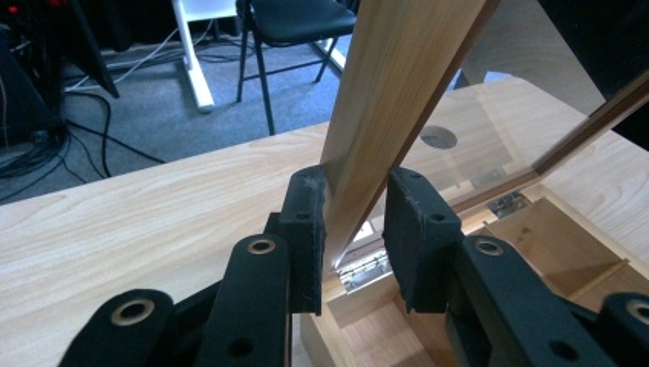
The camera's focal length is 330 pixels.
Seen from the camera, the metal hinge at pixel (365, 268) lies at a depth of 8.6 in.
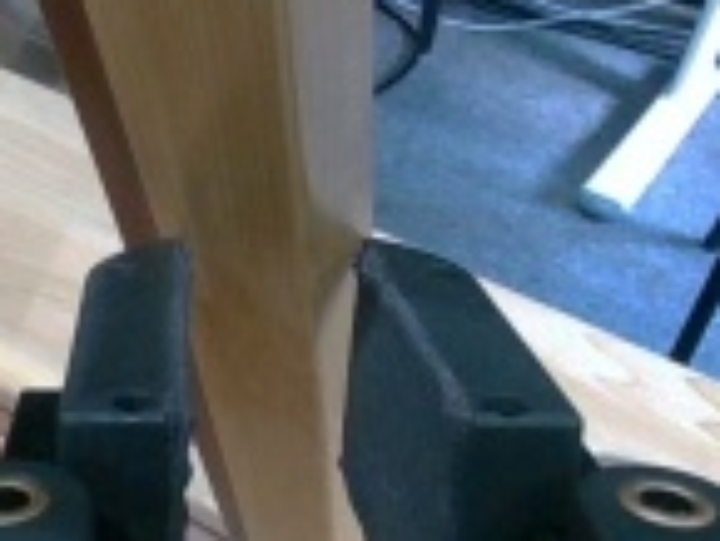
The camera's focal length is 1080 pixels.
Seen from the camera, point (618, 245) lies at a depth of 60.2 in.
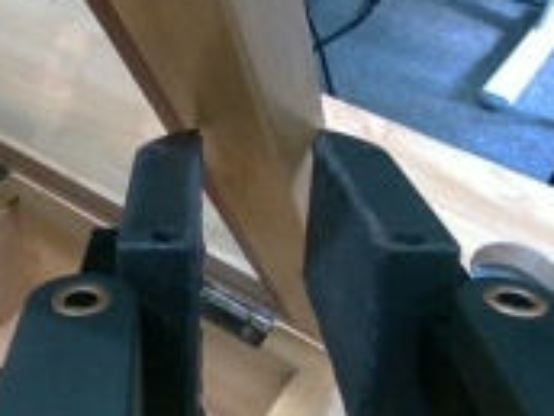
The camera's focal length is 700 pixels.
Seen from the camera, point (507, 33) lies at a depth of 69.9 in.
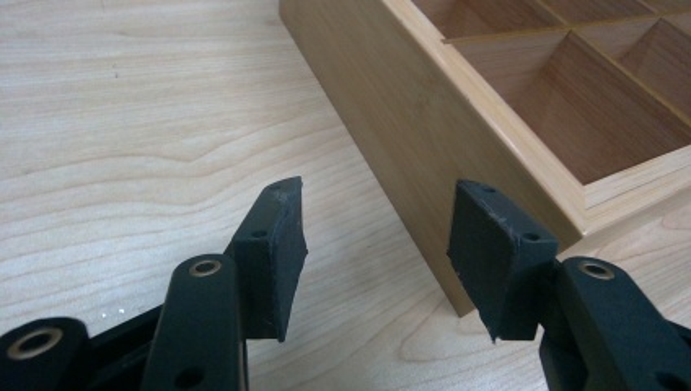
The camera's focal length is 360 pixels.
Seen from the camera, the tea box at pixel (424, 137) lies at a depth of 5.3 in.
